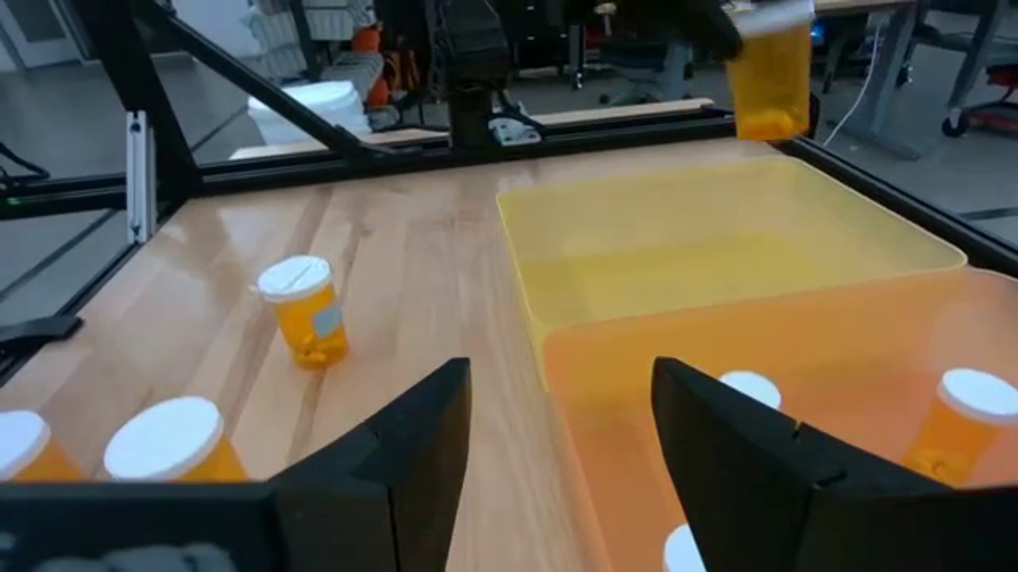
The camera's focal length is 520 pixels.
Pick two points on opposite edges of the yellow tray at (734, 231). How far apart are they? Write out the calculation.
Physical size ≈ 25.9 cm
Edges: (518, 276), (867, 199)
Size in pixels = sqrt((867 - 518)^2 + (276 - 199)^2) = 357 px
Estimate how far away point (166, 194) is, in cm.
60.5
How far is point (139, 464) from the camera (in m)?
0.211
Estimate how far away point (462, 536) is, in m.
0.245
